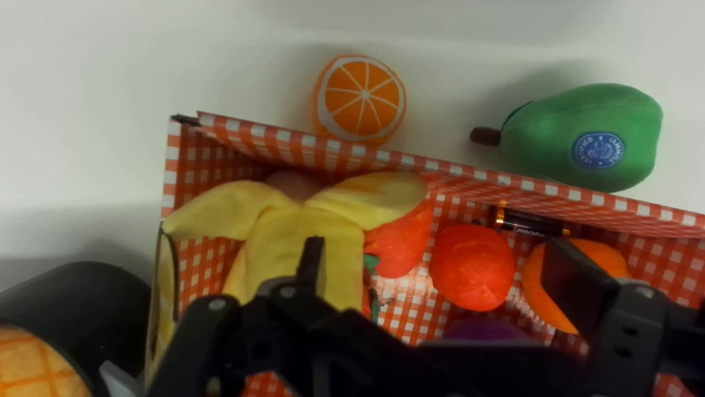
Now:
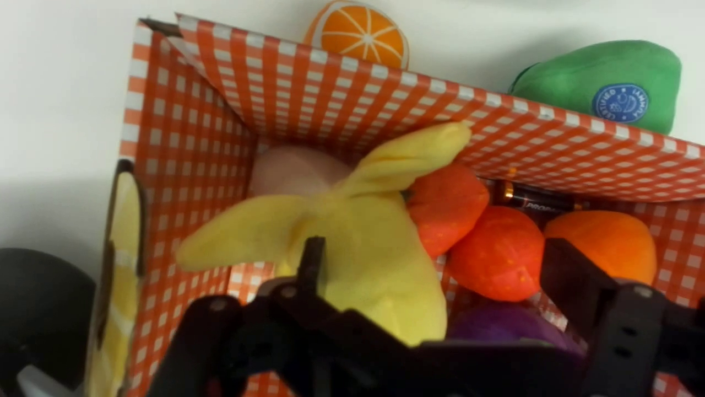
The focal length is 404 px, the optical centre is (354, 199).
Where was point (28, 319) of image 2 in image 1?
[104, 324]
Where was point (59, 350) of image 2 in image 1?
[126, 347]
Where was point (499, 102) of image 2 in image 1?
[460, 172]
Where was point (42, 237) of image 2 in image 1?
[111, 249]
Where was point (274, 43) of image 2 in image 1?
[273, 133]
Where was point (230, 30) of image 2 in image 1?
[239, 123]
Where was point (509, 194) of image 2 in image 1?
[499, 220]
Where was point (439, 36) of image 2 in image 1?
[439, 75]
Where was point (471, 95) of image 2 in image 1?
[436, 167]
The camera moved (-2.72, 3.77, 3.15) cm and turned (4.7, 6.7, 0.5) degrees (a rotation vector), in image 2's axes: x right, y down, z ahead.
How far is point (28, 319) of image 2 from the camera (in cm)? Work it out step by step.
Same point in image 1: (104, 324)
Lens distortion: small
With the camera's turn undone = (104, 324) rotated by (-4.7, -6.7, -0.5) degrees = (25, 377)
Shift in y = 377 - 319 = 58 px
Pixels from centre = 377 - 199 = 178 px
Depth = (focal length × move down - pixels from centre × move ahead) / shift = (404 × 3.77 - 178 × 3.15) / 58 = (1523.08 - 560.7) / 58 = 962.38 / 58 = 16.6 cm
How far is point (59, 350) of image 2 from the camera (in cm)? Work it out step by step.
Same point in image 1: (126, 347)
Lens distortion: small
With the camera's turn undone = (126, 347) rotated by (-4.7, -6.7, -0.5) degrees = (50, 402)
Shift in y = 402 - 350 = 52 px
Pixels from centre = 402 - 199 = 203 px
Depth = (focal length × move down - pixels from centre × move ahead) / shift = (404 × 3.77 - 203 × 3.15) / 52 = (1523.08 - 639.45) / 52 = 883.63 / 52 = 17.0 cm
